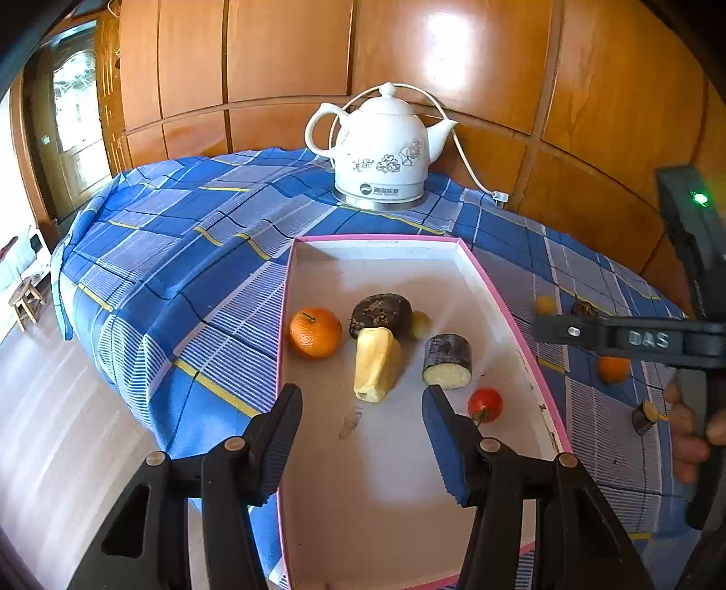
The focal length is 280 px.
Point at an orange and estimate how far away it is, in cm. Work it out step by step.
Pixel: (315, 332)
Opposite edges: (287, 333), (343, 333)
Size in pixels = 343 - 287 = 56 px
Real size ≈ 4.0 cm
Distance = focal length * real size / size in pixels = 280 * 4.0 / 56 = 20.0 cm
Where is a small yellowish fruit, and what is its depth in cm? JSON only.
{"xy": [419, 325], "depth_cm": 22.0}
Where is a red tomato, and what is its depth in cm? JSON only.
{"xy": [484, 403], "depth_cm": 17.0}
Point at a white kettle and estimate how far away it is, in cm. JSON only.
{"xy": [384, 150], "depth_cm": 33.7}
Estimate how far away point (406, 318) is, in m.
0.213
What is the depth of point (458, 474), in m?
0.066
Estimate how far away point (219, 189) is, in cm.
45.7
